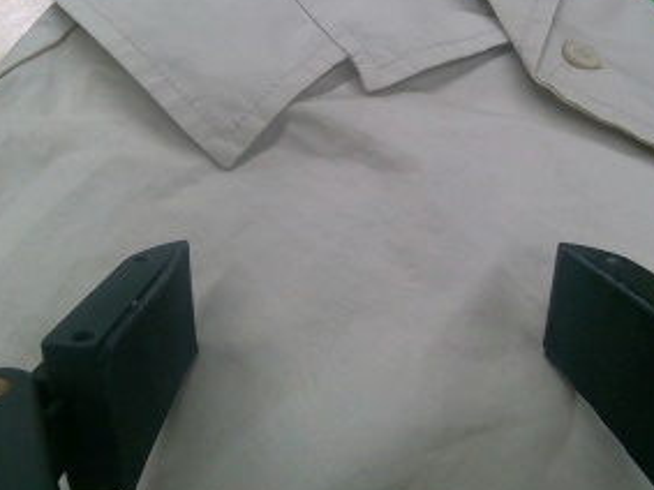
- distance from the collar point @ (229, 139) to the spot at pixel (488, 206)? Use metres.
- Somewhere around 0.062 m.
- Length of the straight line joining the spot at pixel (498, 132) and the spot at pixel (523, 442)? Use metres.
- Roughly 0.070 m in a straight line.
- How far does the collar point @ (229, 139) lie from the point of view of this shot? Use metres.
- Its depth is about 0.119 m.
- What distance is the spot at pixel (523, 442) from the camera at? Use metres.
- The camera is 0.089 m from the spot at pixel (523, 442).
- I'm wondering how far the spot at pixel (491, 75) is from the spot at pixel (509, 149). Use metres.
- Estimated: 0.025 m.
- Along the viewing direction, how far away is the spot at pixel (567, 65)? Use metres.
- Approximately 0.128 m.
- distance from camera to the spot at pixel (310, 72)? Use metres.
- Estimated at 0.122 m.
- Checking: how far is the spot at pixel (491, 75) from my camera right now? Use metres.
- It's roughly 0.130 m from the lens.
